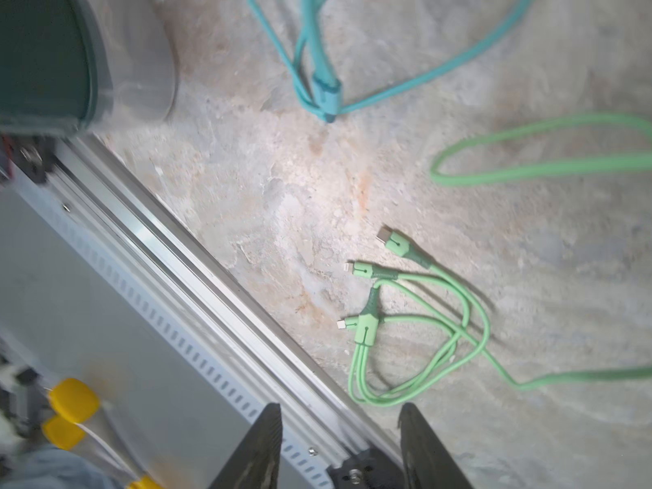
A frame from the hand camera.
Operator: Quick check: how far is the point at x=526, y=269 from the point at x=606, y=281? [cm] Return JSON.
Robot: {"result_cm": 3.9}
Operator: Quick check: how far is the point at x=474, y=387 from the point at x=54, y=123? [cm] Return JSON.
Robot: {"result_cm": 31.3}
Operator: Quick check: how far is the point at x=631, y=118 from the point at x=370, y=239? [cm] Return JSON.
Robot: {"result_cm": 14.1}
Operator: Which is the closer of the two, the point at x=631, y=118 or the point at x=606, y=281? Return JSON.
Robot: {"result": "point at x=631, y=118"}
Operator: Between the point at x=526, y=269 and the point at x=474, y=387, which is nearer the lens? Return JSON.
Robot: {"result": "point at x=526, y=269"}
